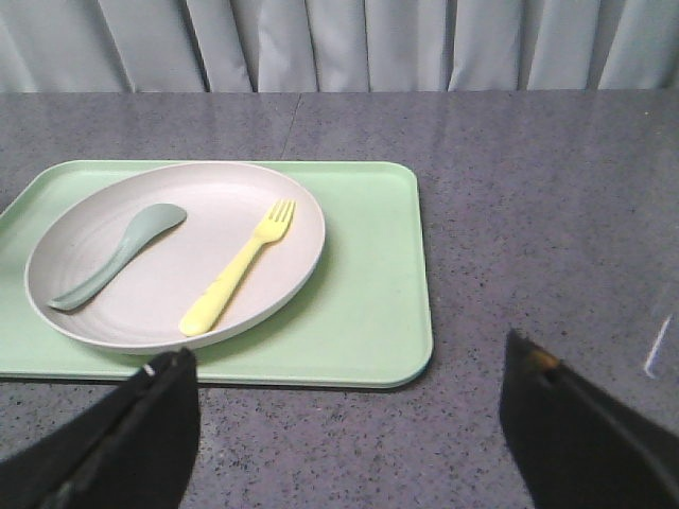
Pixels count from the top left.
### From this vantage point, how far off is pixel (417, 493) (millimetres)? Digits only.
279

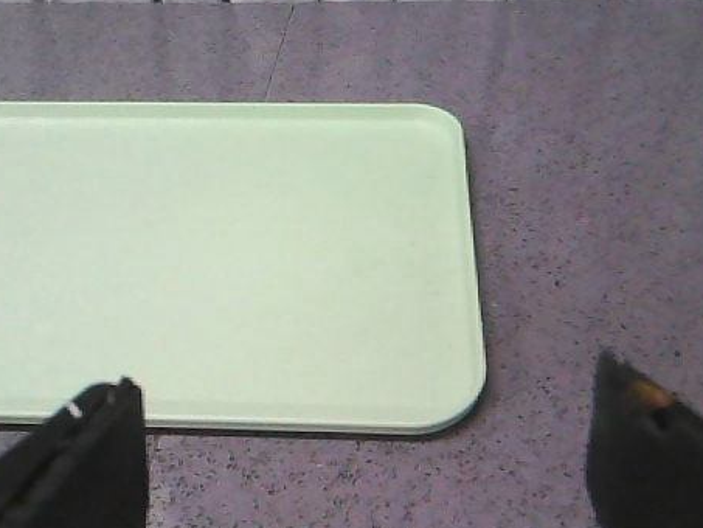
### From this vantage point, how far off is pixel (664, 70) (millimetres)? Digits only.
567

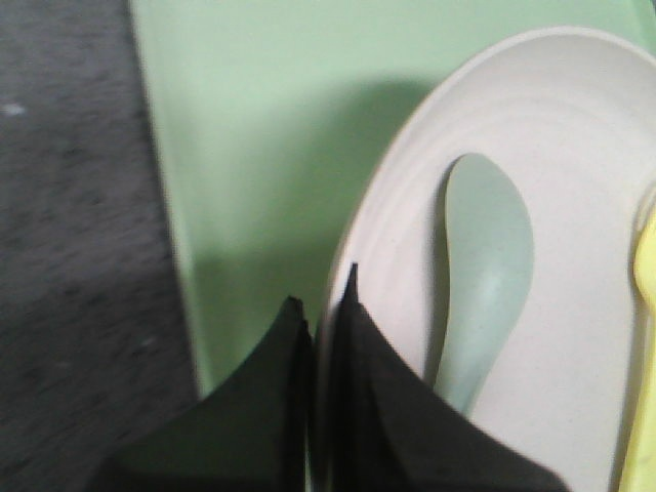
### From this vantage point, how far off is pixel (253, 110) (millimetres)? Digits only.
207

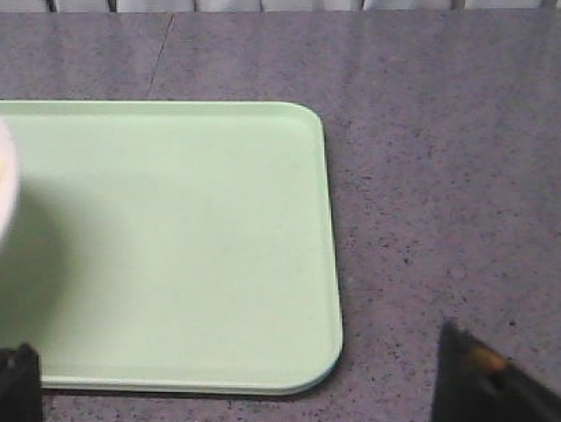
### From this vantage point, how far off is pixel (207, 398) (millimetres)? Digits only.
329

